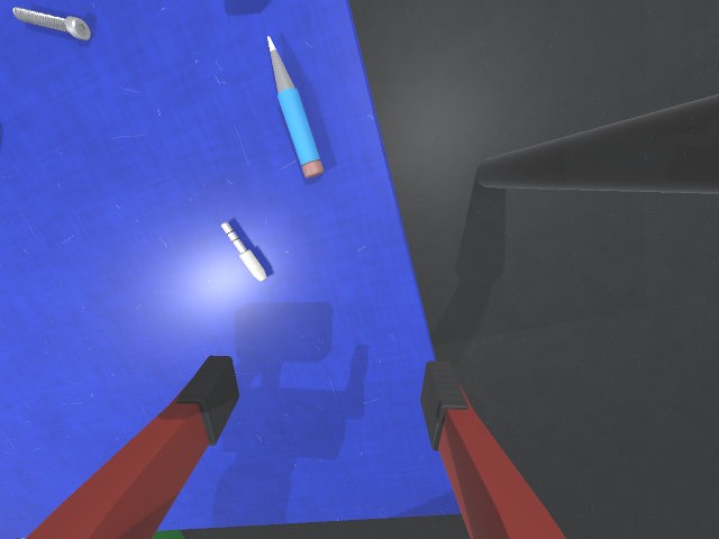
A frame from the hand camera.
Prompt: Any idea how far the plug located at (246,254) is from the point at (404,414)?
A) 11.6 cm
B) 22.3 cm
C) 6.1 cm
Response: B)

Prompt: What distance is there between the bolt located at (55,23) and the marker located at (296,118)?
A) 19.0 cm
B) 4.9 cm
C) 9.7 cm
Response: A)

Prompt: Which object has the greater depth, the plug located at (246,254) or the point at (694,33)?
A) the plug located at (246,254)
B) the point at (694,33)
Response: B)

Prompt: Is it more than 10 cm from the camera to the marker located at (296,118)?
A) No
B) Yes
Response: B)

Prompt: Would you say the bolt located at (55,23) sits under 8 cm away from the camera?
A) No
B) Yes
Response: A)

Prompt: Depth to the point at (376,520), please.
A) 140.1 cm
B) 73.8 cm
C) 504.2 cm
D) 265.7 cm
Response: A)

Prompt: what is distance of the point at (187,55) to the camera
A) 10.8 cm
B) 19.9 cm
Response: B)

